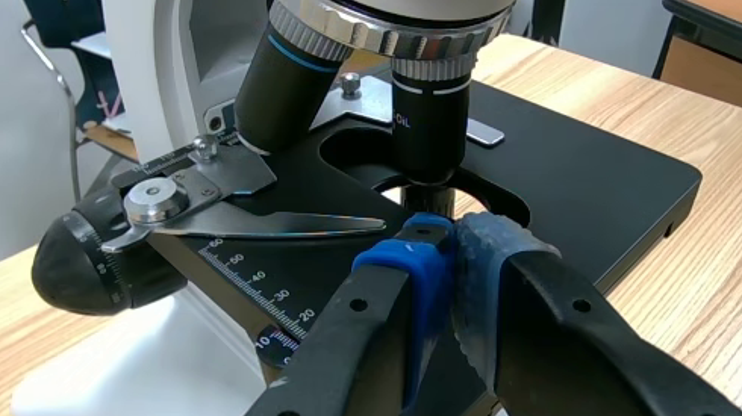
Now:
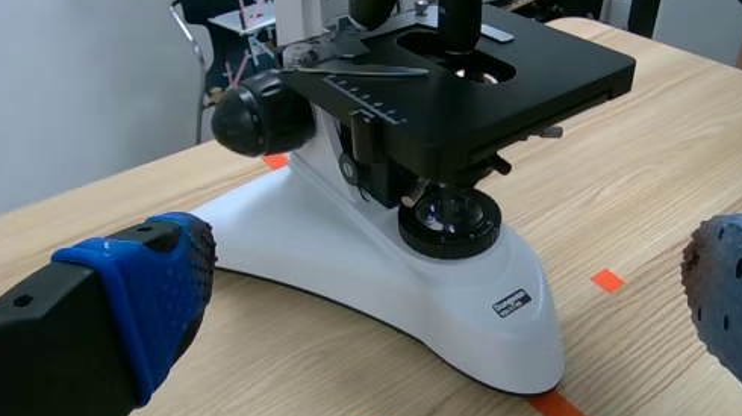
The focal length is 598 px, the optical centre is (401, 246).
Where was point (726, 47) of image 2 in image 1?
[631, 45]
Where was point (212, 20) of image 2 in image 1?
[77, 44]
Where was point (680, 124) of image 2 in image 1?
hidden
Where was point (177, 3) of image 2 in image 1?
[31, 26]
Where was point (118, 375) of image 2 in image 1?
on the gripper
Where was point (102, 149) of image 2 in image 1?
out of view
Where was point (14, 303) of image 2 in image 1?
on the gripper
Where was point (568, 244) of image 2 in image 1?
hidden
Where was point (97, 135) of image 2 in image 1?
out of view
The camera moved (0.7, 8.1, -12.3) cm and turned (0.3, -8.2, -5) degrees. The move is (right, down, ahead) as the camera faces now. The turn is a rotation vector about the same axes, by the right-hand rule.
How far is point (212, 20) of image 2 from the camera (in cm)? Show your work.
Same point in image 1: (77, 44)
Lens distortion: small
Without the rotation = (77, 44) rotated by (-0.3, 8.2, 5) degrees = (198, 38)
Disparity in y = 38 - 20 = 18 px
Pixels from centre = 38 - 246 = -208 px
Depth = (focal length × move down - pixels from centre × move ahead) / disparity = (598 × 8.1 - (-208) × (-12.3)) / 18 = (4843.8 - 2558.4) / 18 = 2285.4 / 18 = 127.0 cm
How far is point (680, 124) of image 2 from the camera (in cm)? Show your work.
Same point in image 1: hidden, so can't triangulate
Depth by eye ≈ 61.7 cm
